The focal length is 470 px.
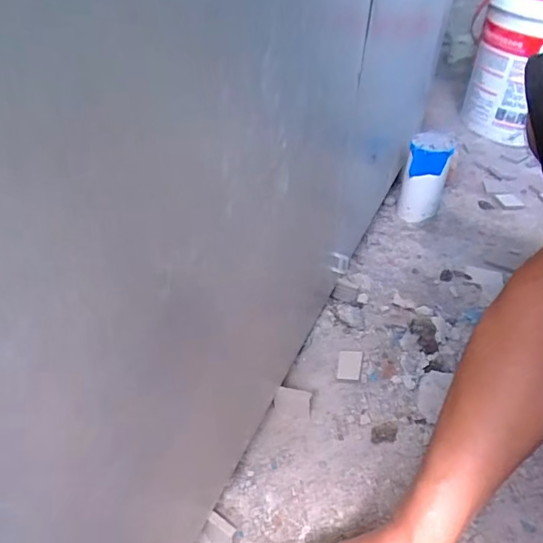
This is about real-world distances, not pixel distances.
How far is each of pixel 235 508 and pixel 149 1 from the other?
0.471 metres

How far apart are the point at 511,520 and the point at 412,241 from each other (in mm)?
512

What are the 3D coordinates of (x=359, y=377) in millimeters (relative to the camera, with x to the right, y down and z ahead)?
(113, 136, 604)

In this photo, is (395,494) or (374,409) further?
(374,409)

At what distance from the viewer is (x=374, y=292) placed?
769 millimetres

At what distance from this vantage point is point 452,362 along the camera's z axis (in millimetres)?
628

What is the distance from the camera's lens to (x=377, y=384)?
1.952 ft

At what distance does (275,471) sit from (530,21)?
1082mm

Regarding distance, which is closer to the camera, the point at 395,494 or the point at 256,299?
the point at 395,494

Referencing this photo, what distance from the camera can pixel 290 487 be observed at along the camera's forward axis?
50.6 cm

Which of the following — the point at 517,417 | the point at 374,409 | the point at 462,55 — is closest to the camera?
the point at 517,417

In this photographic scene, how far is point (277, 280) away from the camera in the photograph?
0.646m

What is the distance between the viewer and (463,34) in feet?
5.674

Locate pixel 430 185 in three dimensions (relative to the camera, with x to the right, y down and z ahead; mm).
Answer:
(291, -157, 855)

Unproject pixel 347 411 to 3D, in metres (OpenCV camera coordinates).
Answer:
(0.092, 0.171, 0.573)

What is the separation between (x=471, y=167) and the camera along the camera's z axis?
1106mm

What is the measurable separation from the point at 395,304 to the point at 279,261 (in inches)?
8.83

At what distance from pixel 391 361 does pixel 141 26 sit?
522 millimetres

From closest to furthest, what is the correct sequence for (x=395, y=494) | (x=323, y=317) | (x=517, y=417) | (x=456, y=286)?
(x=517, y=417), (x=395, y=494), (x=323, y=317), (x=456, y=286)

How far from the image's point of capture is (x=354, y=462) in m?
0.530

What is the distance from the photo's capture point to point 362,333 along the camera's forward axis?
666 mm

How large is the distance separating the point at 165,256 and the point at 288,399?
0.736ft

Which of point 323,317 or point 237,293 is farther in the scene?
point 323,317
